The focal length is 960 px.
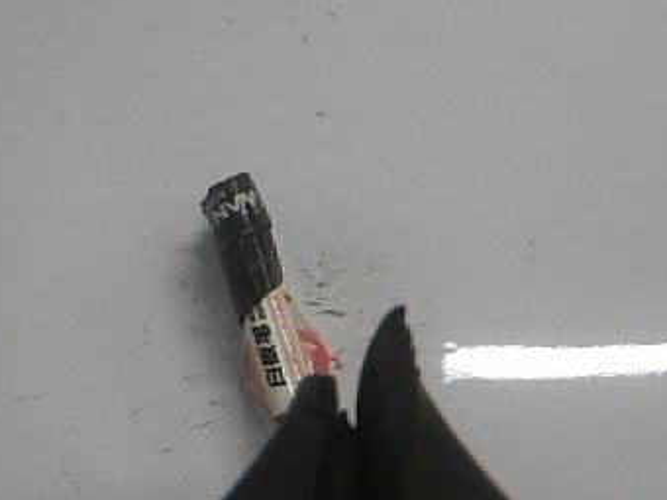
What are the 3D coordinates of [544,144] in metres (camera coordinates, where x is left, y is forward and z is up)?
(-0.077, 0.349, 0.039)

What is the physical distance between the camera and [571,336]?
1.105ft

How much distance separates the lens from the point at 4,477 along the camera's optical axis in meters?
0.336

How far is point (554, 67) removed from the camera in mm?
353

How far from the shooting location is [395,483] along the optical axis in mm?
96

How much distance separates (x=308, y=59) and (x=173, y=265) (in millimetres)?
91

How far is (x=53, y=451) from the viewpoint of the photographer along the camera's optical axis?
0.337 meters

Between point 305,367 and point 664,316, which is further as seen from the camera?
point 664,316

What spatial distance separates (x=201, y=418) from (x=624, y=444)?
146 millimetres

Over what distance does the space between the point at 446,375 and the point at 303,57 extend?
0.128 m

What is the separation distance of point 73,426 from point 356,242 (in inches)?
4.60

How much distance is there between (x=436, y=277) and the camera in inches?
13.48

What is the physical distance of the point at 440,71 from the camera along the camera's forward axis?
1.163ft

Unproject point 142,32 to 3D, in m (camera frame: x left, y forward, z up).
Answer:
(0.071, 0.361, 0.081)

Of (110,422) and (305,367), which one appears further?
(110,422)

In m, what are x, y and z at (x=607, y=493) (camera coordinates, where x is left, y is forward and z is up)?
(-0.093, 0.327, -0.082)

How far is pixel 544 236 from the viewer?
0.343 metres

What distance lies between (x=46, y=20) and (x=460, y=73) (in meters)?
0.156

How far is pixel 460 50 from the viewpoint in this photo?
35.5 cm

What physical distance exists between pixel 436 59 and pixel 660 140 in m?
0.087
